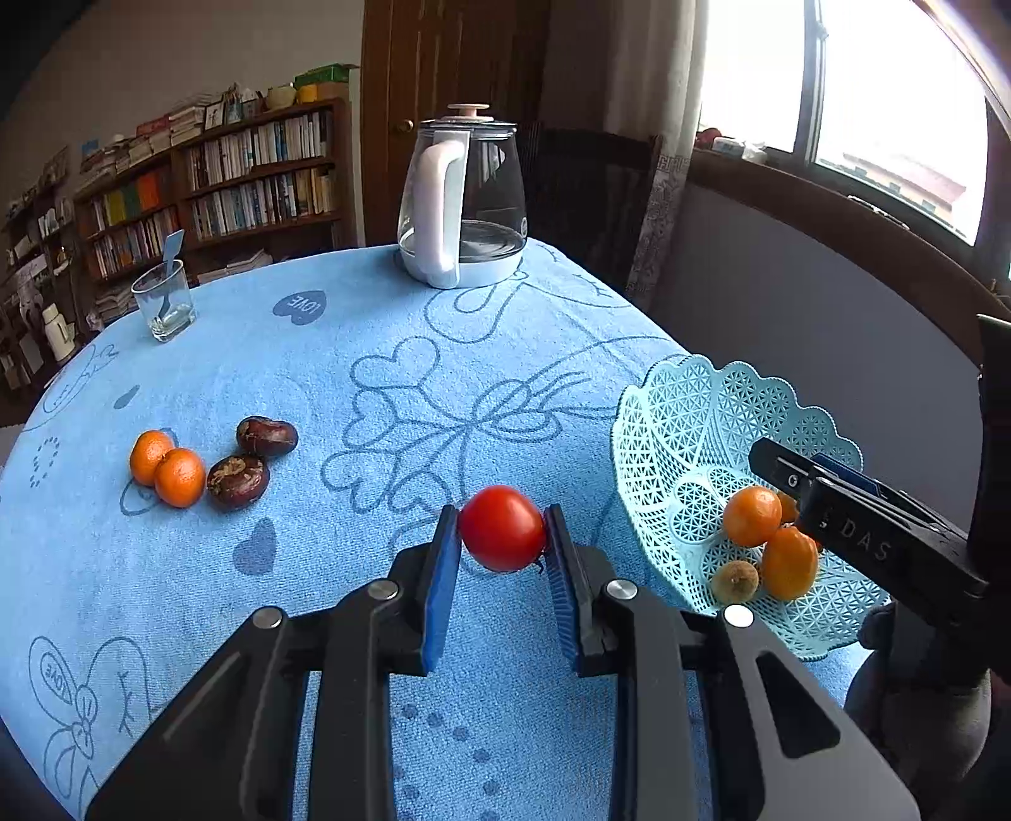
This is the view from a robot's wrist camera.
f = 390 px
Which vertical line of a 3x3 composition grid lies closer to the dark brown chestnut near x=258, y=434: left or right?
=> Left
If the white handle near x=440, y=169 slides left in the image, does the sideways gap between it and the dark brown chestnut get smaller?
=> Yes
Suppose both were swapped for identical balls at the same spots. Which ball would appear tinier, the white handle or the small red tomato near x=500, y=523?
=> The white handle
